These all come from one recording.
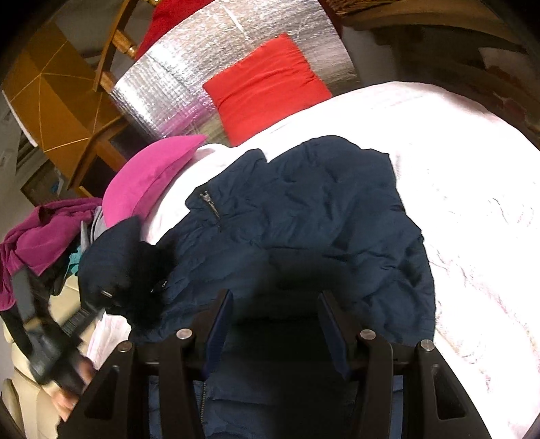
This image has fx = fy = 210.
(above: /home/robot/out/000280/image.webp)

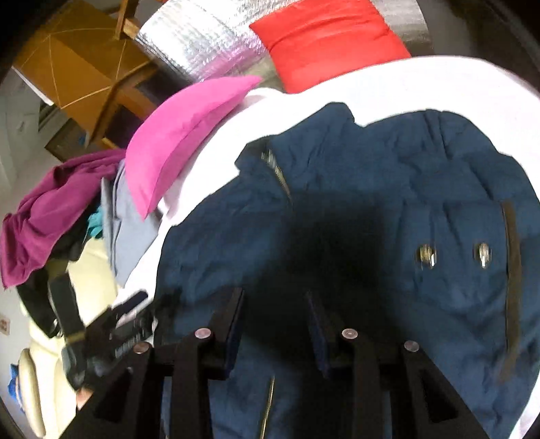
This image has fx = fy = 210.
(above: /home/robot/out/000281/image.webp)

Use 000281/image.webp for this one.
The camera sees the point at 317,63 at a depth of 44.2 cm.
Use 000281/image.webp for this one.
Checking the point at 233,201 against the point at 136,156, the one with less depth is the point at 233,201.
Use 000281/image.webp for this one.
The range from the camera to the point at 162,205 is 58.4 cm.
